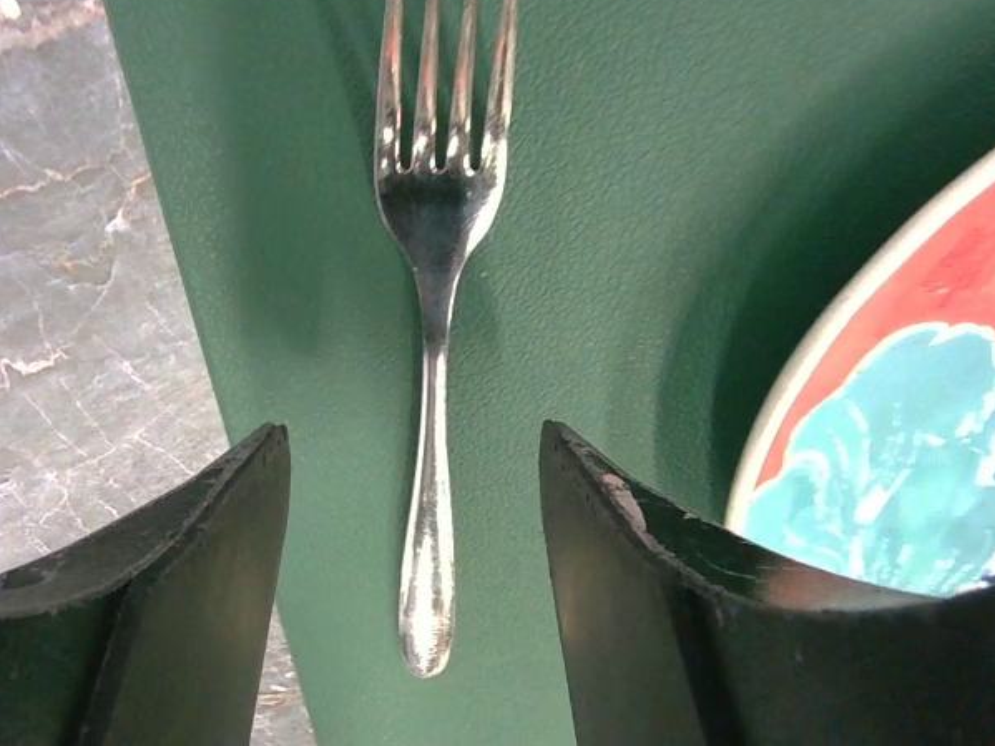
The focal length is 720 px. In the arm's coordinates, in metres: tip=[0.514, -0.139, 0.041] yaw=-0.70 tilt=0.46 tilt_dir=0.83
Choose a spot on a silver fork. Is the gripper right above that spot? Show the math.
Silver fork: at (437, 198)
Going straight down, the gripper lands at: (410, 382)
Error right in the picture ≈ 0.007 m
Error up in the picture ≈ 0.045 m
Picture right, in the arm's axes = (cos(yaw), sin(yaw)) = (cos(-0.70), sin(-0.70)) = (0.765, -0.644)
Picture up, in the arm's axes = (-sin(yaw), cos(yaw)) = (0.644, 0.765)
Move = error right * picture right + error up * picture up = 0.007 * (0.765, -0.644) + 0.045 * (0.644, 0.765) = (0.034, 0.030) m
New position = tip + move = (0.514, -0.139) + (0.034, 0.030) = (0.548, -0.109) m
Distance to move = sqrt(0.034^2 + 0.030^2) = 0.045 m
Lined up (within 0.02 m)? 0.045 >= 0.02, so no
